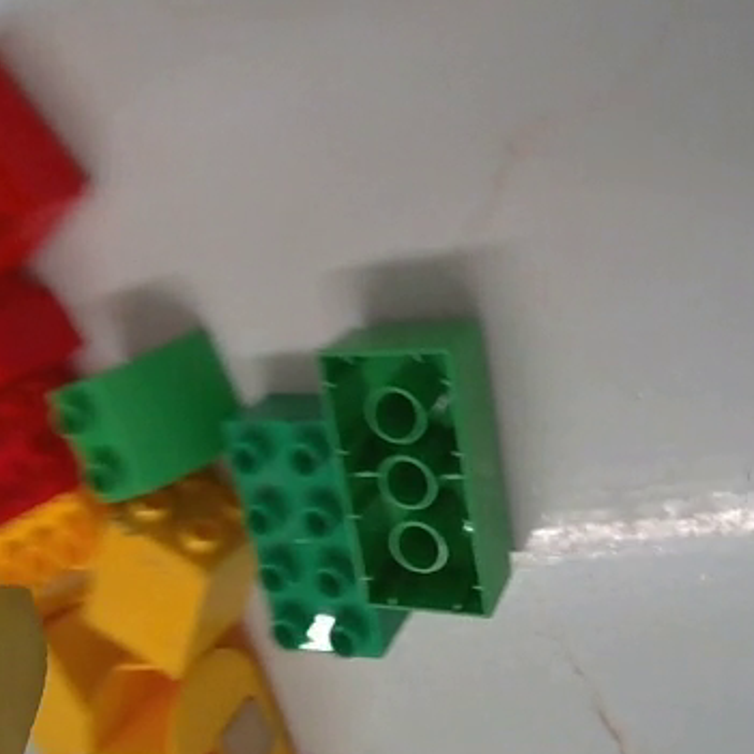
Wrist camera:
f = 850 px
1. Which way does the yellow brick at (x=177, y=561) slide in the picture if it's pulled away from the green brick at (x=404, y=385), right or left? Format: JSON
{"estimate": "left"}
2. Would a gripper entering from the right border of the photo reach the green lego at (x=142, y=422) sooner than one entering from the left border? Format: JSON
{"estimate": "no"}
3. Shifting the green brick at (x=404, y=385) which way, left or right in the camera view, would widen the horizontal gap between it and the green lego at (x=142, y=422)? Format: JSON
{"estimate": "right"}
4. Turning the camera which way, right or left, would succeed in moving the yellow brick at (x=177, y=561) toward the centre of the frame? Format: JSON
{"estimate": "left"}
